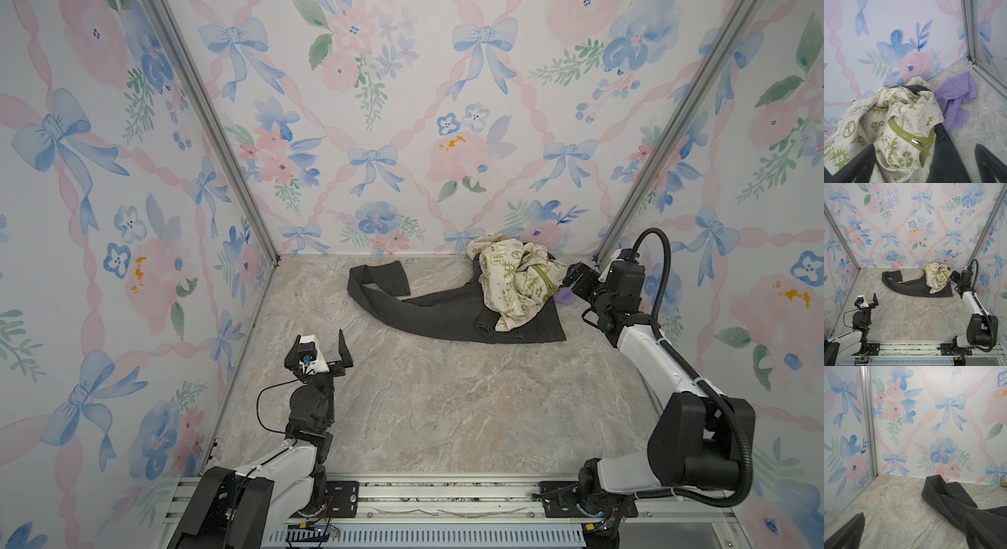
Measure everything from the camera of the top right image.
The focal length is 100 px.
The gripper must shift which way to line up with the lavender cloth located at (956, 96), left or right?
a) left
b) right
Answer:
b
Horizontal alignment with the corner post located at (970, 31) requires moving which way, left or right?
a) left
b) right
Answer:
b
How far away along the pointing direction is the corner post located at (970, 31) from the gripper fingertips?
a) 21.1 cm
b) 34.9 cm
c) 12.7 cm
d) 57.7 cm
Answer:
b
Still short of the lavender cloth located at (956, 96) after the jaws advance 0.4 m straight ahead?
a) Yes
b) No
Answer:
b
